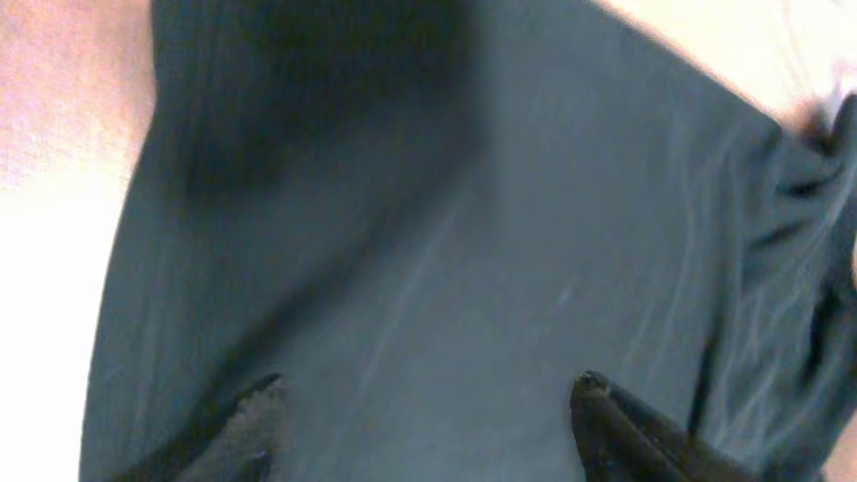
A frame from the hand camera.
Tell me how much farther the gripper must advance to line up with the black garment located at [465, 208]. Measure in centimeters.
The black garment located at [465, 208] is 11.7 centimeters ahead.

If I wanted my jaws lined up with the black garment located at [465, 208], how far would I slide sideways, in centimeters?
Roughly 1.6 centimeters right.

